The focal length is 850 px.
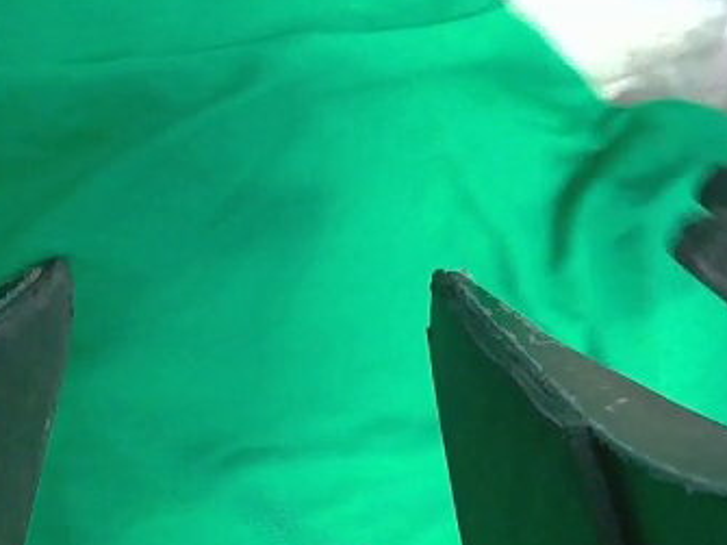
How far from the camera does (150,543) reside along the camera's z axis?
0.189 meters

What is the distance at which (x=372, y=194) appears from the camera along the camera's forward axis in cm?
21.0

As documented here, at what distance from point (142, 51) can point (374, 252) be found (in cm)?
8.3

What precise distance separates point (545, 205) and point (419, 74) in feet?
0.247

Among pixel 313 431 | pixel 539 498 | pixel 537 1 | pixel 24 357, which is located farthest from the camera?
pixel 537 1

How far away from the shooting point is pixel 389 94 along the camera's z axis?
20.5cm

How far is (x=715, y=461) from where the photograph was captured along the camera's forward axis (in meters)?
0.074

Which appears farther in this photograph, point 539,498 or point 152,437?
point 152,437

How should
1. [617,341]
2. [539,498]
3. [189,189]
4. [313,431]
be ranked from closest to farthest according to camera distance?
[539,498]
[189,189]
[313,431]
[617,341]

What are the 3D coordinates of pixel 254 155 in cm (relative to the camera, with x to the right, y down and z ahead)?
(-2.4, -2.5, 18.1)

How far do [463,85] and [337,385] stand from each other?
85 mm

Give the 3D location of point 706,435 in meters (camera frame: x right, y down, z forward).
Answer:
(0.032, 0.015, 0.084)

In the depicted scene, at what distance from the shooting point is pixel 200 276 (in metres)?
0.179

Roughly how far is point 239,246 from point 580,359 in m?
0.095

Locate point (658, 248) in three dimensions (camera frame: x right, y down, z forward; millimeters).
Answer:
(106, -9, 320)

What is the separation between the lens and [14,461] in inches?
4.69

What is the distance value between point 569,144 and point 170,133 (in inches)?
5.68

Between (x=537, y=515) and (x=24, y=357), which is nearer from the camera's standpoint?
(x=537, y=515)

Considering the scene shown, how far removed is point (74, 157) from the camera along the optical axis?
154 mm

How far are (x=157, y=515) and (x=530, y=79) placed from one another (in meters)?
0.154

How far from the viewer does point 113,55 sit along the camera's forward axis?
0.502 ft

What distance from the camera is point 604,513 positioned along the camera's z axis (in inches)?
2.92
